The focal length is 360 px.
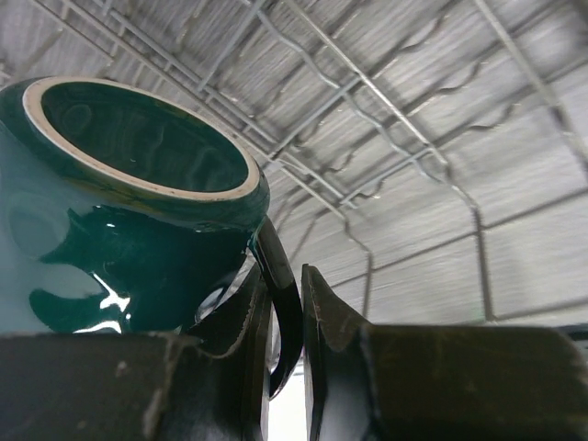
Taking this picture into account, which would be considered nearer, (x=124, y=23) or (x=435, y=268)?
(x=124, y=23)

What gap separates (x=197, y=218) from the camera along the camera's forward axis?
0.09 m

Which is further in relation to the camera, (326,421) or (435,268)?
(435,268)

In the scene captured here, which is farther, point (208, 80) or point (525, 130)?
point (208, 80)

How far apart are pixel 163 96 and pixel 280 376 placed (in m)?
0.19

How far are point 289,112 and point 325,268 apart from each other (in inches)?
6.54

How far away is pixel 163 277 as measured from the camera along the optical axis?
3.80 inches

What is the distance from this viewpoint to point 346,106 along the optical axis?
20.3 cm

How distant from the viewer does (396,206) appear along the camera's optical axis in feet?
0.83

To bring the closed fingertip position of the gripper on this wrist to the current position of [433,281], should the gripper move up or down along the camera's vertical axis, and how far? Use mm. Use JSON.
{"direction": "down", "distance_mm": 33}

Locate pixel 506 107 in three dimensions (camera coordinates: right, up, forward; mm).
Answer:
(108, 59, 183)

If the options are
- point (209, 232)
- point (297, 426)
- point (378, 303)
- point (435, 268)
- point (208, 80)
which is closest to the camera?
point (209, 232)

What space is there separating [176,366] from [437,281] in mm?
310

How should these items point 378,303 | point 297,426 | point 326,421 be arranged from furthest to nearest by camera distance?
point 297,426 > point 378,303 > point 326,421

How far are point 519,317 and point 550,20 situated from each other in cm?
26.0

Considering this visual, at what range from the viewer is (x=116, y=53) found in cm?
21.1

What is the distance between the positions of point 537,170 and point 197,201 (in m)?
0.20

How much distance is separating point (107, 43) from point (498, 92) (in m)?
0.22

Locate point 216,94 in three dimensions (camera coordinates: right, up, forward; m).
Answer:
(-0.047, 0.078, 0.217)

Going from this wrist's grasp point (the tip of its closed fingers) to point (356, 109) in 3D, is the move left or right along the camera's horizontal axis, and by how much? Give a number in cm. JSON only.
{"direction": "right", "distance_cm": 3.8}

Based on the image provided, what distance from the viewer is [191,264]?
9.9 cm

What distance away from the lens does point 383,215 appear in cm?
26.4

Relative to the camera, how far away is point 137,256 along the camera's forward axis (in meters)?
0.09

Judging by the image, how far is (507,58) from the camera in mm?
165

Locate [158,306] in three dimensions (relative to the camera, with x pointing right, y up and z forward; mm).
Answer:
(-38, -23, 100)

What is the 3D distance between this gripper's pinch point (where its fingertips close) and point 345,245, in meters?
0.16

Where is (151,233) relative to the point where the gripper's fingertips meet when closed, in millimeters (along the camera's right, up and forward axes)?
(-32, 15, -60)
